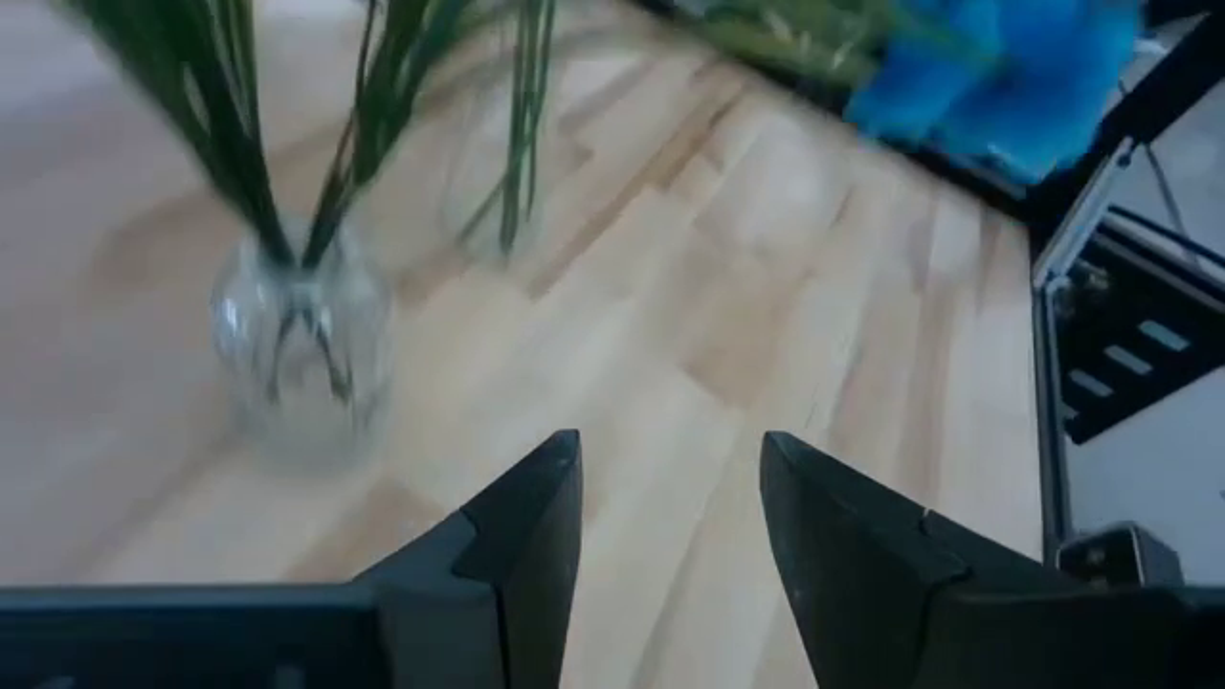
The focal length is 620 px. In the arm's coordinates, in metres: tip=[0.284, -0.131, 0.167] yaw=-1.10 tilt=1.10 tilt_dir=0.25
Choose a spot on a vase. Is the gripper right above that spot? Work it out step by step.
Vase: pixel (299, 318)
Where the gripper would land: (468, 668)
Error right in the picture ≈ -0.083 m
Error up in the picture ≈ 0.077 m
Picture right, in the arm's axes = (cos(yaw), sin(yaw)) = (cos(-1.10), sin(-1.10)) = (0.454, -0.891)
Picture up, in the arm's axes = (-sin(yaw), cos(yaw)) = (0.891, 0.454)
Move = error right × picture right + error up × picture up = -0.083 × (0.454, -0.891) + 0.077 × (0.891, 0.454) = (0.031, 0.109) m
Target = tip + move = (0.284, -0.131) + (0.031, 0.109) = (0.315, -0.022) m
Length of the move = √(0.031² + 0.109²) = 0.113 m
Lined up (within 0.02 m)? 0.113 ≥ 0.02, so no
